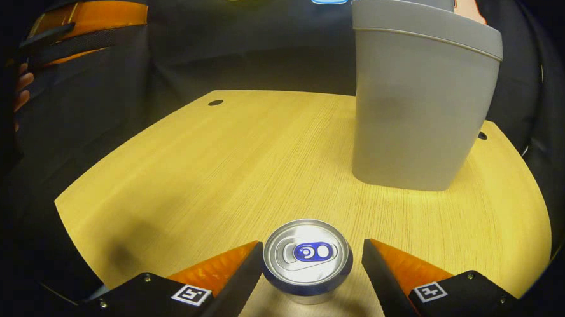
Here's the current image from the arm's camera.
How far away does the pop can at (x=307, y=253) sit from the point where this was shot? 124 millimeters.
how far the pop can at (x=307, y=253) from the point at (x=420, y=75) 221 millimeters.
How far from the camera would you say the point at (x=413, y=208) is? 239 millimeters.
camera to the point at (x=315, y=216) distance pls 259 millimeters.
